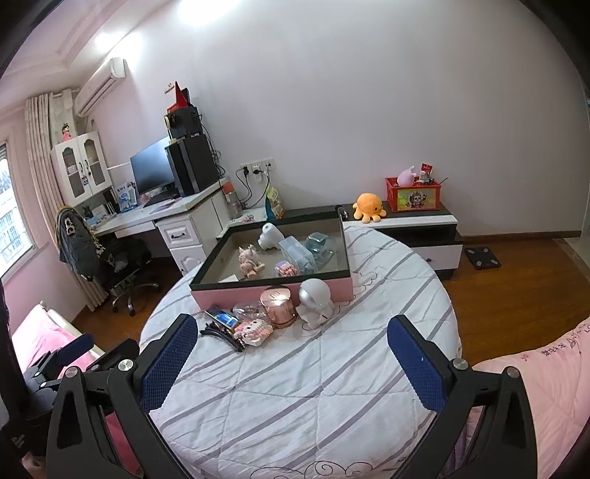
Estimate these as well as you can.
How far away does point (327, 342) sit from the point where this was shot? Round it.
about 0.29 m
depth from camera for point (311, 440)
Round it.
about 0.17 m
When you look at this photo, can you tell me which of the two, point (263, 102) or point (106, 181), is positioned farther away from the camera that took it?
point (106, 181)
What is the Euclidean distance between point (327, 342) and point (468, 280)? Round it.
about 1.36 m
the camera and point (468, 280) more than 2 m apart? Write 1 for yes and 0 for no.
0
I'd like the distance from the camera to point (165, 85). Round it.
about 1.22 m
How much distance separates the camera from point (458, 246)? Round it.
about 1.06 m
